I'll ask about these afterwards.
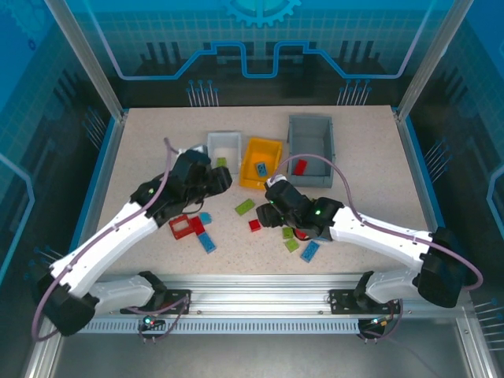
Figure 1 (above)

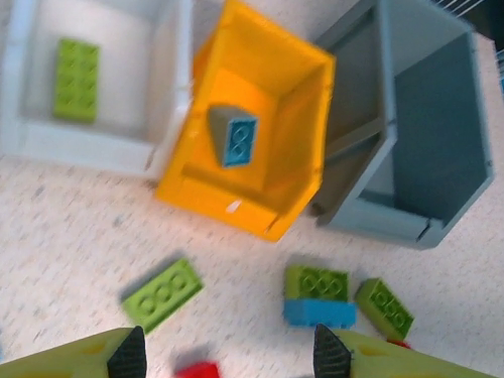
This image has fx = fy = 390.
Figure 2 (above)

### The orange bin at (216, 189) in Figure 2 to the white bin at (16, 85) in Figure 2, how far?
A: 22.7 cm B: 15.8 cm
B

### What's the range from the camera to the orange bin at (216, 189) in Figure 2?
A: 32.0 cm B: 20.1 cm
A

